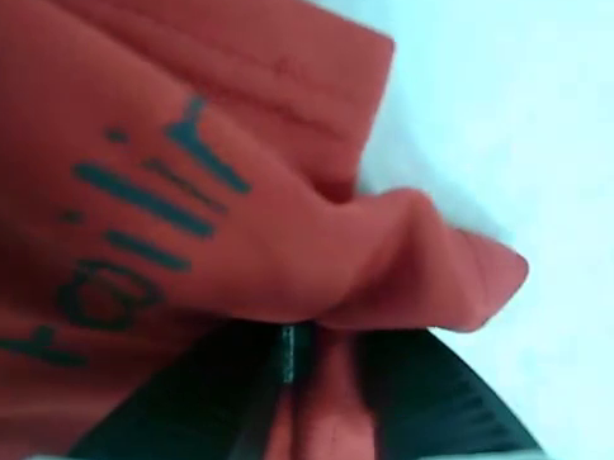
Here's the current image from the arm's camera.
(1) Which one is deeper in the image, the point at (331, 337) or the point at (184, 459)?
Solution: point at (331, 337)
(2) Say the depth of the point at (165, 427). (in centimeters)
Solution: 9.0
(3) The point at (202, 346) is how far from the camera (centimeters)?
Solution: 11.2
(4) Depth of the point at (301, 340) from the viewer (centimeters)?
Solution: 12.5
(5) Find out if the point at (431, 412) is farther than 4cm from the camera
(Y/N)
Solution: Y
